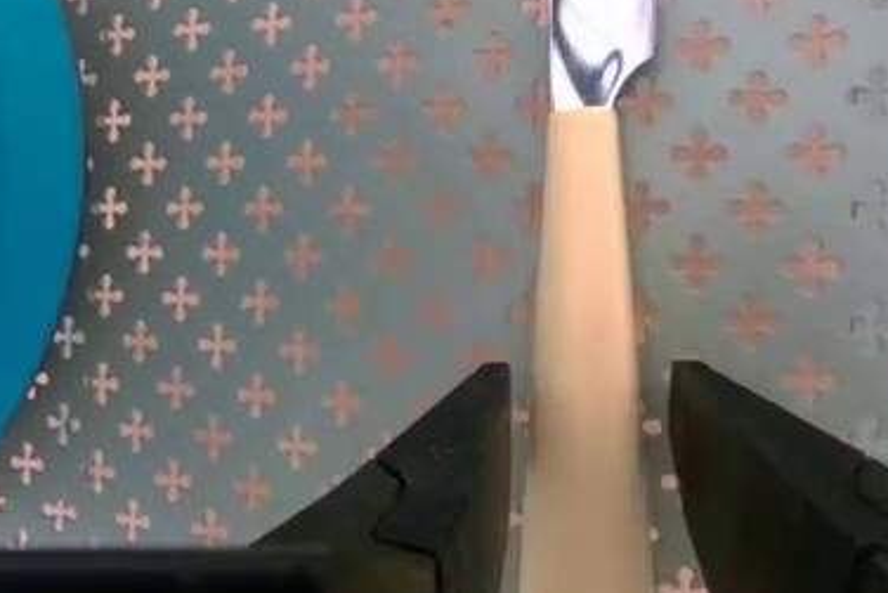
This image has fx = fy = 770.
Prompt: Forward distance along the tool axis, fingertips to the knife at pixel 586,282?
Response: 0.6cm

